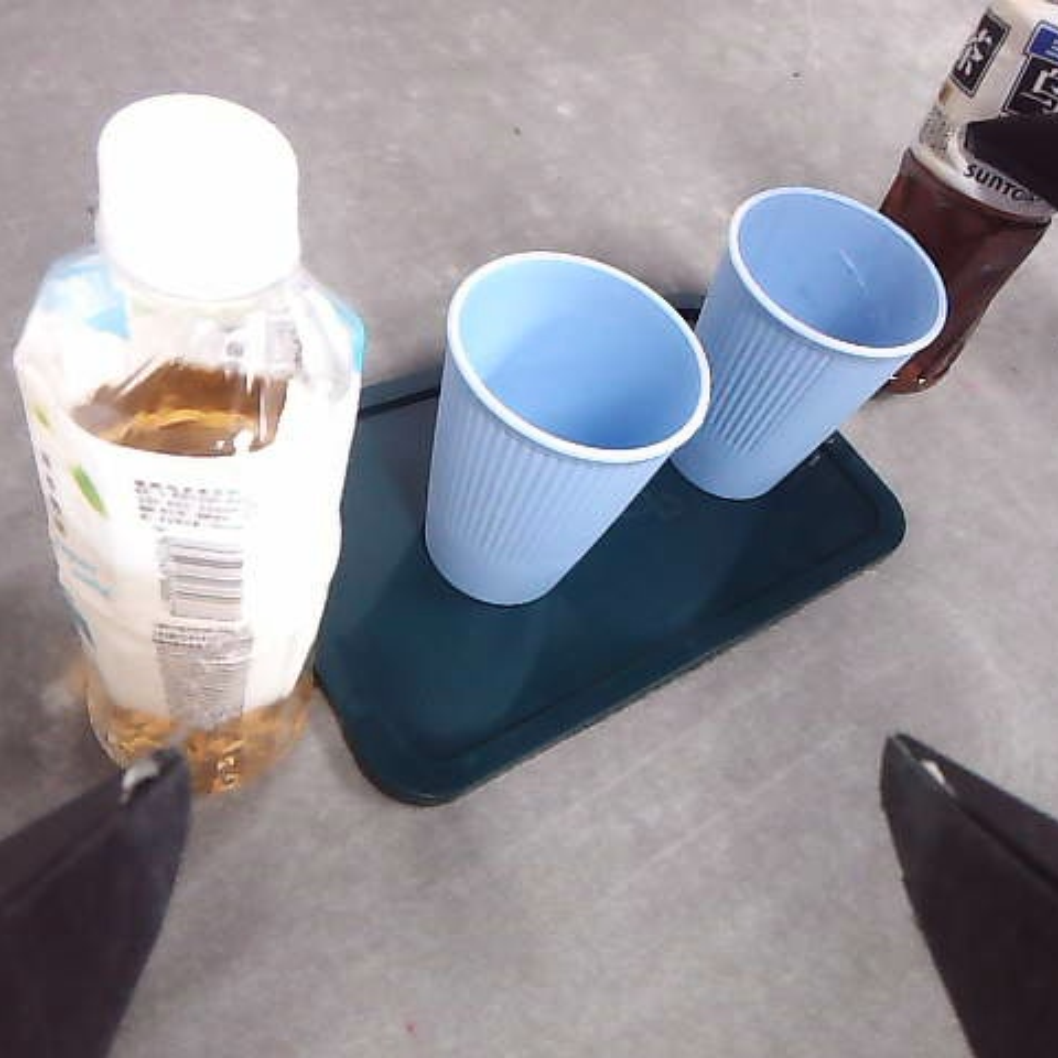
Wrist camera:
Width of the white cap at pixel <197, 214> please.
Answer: My estimate is 3.0 centimeters.
